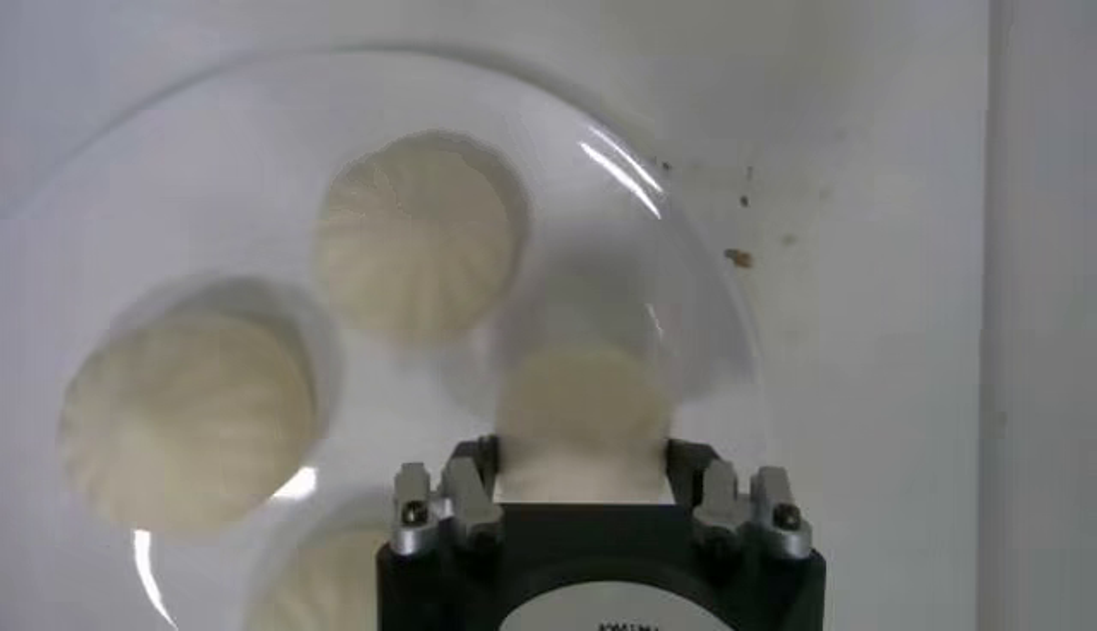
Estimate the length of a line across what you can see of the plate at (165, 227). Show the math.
True span ≈ 18.3 cm
Opposite edges: (248, 66), (386, 506)
Span in the image = √((386 - 248)² + (506 - 66)²) = 461 px
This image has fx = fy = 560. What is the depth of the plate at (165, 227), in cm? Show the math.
Depth = focal length · true span / span in the image = 560 · 18.3 / 461 = 22.2 cm
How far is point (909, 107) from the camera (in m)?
0.311
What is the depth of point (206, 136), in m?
0.214
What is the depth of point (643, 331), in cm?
26.0
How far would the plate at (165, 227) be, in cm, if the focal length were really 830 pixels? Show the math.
Depth = focal length · true span / span in the image = 830 · 18.3 / 461 = 32.9 cm
